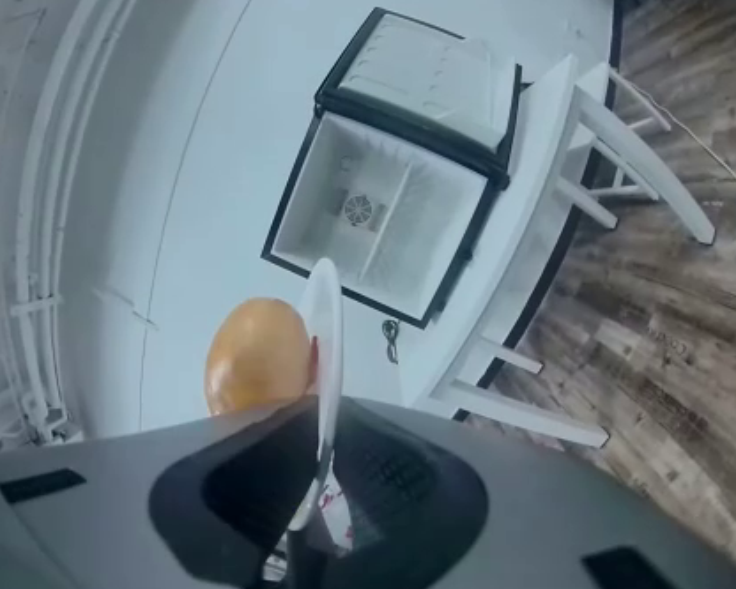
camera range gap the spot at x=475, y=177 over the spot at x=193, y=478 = 53.9 centimetres
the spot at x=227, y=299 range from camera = 138.3 centimetres
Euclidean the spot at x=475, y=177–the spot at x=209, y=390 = 66.0 centimetres
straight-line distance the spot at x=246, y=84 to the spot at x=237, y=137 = 30.0 centimetres
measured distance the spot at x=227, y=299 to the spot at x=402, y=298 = 109.3 centimetres
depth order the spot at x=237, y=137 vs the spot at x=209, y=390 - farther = the spot at x=237, y=137
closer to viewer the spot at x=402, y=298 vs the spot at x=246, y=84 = the spot at x=402, y=298
